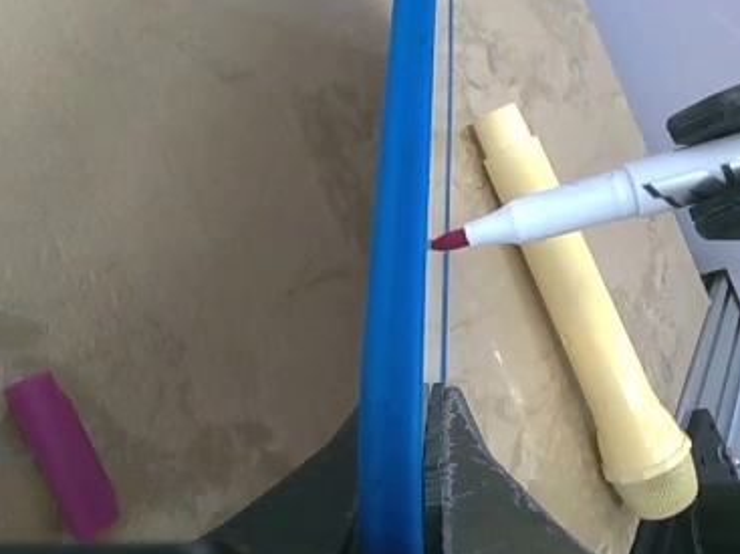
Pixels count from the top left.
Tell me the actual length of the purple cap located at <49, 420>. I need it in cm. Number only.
4.1
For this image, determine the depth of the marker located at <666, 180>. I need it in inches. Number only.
5.1
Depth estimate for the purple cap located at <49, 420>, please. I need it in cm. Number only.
18.7
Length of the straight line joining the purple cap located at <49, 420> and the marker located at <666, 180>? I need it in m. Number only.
0.153
